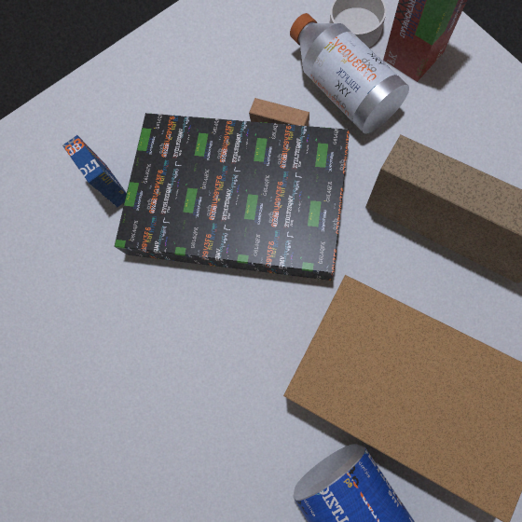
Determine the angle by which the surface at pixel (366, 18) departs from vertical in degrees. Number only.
90
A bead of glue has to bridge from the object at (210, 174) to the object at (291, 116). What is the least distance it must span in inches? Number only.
0.2
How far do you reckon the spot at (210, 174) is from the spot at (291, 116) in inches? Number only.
4.4
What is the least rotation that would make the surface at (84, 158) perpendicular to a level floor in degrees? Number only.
90
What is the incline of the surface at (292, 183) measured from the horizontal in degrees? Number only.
0
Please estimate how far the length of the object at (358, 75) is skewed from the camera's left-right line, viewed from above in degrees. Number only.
52
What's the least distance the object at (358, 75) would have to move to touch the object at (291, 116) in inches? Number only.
1.1
